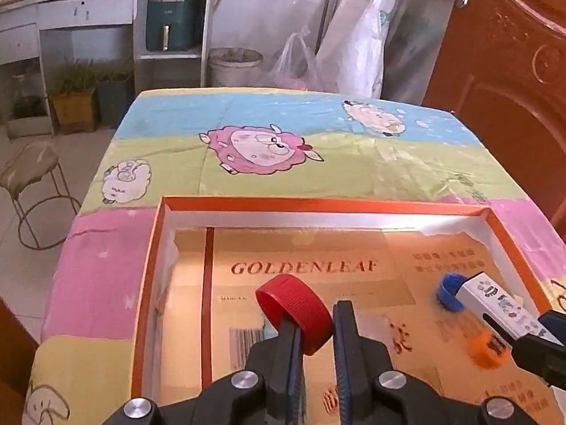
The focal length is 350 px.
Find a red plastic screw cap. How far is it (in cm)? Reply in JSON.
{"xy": [283, 294], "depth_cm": 11.0}
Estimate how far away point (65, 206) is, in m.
1.084
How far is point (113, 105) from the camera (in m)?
1.433
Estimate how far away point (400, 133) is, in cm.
48.1
